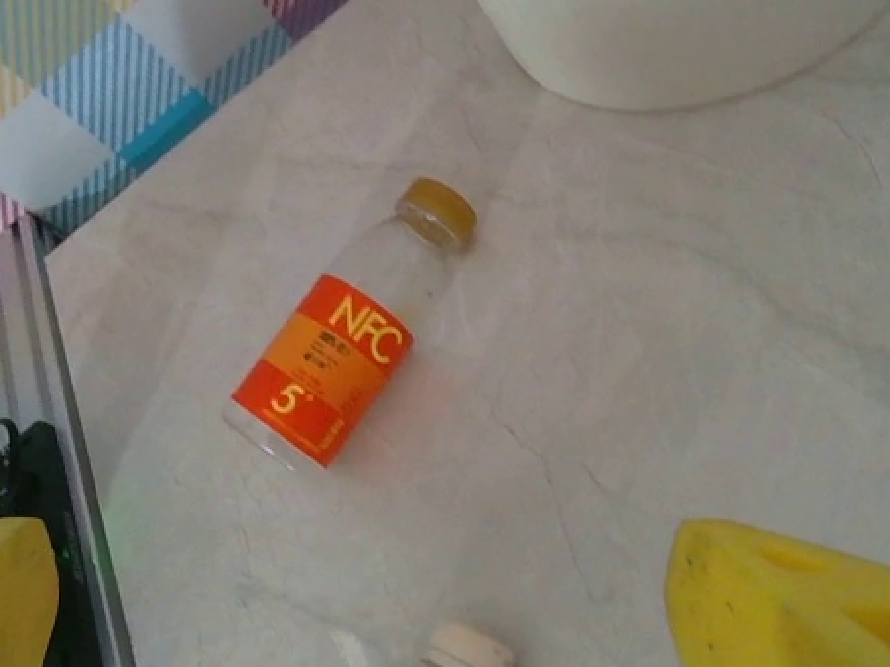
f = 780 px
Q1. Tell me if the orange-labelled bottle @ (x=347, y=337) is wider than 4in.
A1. Nope.

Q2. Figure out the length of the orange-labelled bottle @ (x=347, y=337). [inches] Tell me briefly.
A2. Physically, the orange-labelled bottle @ (x=347, y=337) is about 6.1in in length.

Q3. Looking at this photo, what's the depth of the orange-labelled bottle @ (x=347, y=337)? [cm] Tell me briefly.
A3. Measured from the camera, the orange-labelled bottle @ (x=347, y=337) is 35.7cm away.

